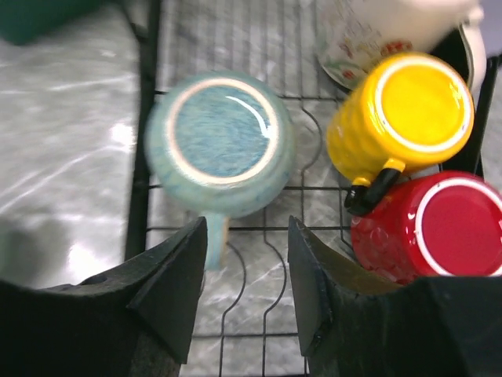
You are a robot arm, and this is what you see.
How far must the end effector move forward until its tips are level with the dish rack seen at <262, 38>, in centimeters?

Around 25.4 cm to go.

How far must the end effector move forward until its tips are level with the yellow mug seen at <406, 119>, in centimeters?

Around 8.9 cm to go.

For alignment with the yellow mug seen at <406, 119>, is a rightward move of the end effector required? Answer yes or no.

Yes

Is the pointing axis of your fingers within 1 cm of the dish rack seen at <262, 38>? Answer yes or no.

No

